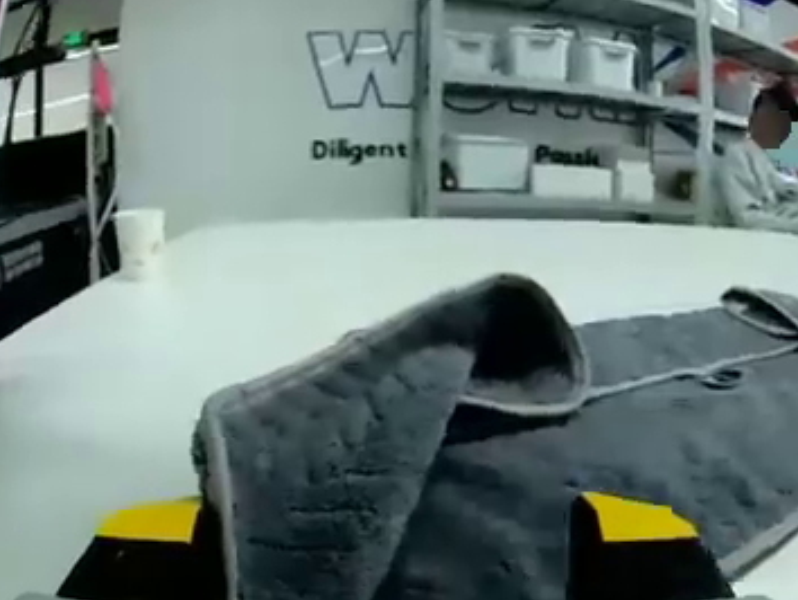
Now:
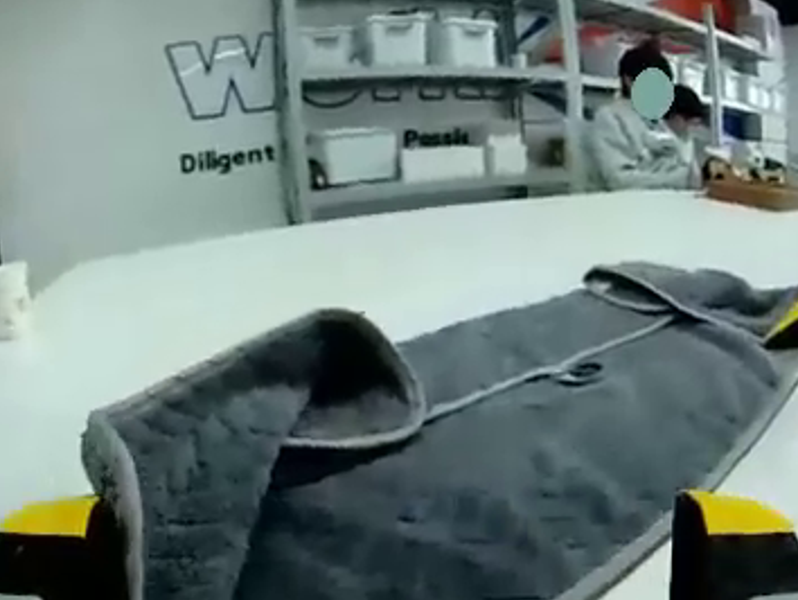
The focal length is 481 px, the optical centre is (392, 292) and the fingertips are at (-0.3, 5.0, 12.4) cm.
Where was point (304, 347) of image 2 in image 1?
[473, 313]
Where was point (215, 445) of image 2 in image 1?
[391, 401]
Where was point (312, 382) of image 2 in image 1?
[477, 347]
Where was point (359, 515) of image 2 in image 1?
[523, 476]
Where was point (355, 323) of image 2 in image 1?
[530, 290]
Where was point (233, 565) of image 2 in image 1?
[402, 515]
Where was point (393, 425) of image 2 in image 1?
[556, 398]
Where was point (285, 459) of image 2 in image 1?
[459, 415]
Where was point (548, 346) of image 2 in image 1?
[693, 351]
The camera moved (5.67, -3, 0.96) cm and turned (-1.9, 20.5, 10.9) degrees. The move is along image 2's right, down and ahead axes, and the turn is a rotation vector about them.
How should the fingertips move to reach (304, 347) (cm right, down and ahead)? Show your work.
In image 1: (473, 313)
Lens distortion: too large to triangulate
Estimated depth ≈ 25.2 cm
Right of the camera = (x - centre x) * depth / focal length = (304 - 392) * 25.2 / 481 = -4.6 cm
Down from the camera = (y - centre y) * depth / focal length = (347 - 292) * 25.2 / 481 = 2.9 cm
Offset = (right, down, depth) - fingertips = (-4.6, 2.9, 25.2) - (-0.3, 5.0, 12.4) = (-4.3, -2.1, 12.8) cm
Between the fingers? no
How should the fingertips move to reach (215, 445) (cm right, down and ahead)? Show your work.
In image 1: (391, 401)
Lens distortion: too large to triangulate
Estimated depth ≈ 19.5 cm
Right of the camera ≈ -7.9 cm
Down from the camera ≈ 6.8 cm
Offset = (right, down, depth) - fingertips = (-7.9, 6.8, 19.5) - (-0.3, 5.0, 12.4) = (-7.6, 1.8, 7.1) cm
Between the fingers? no
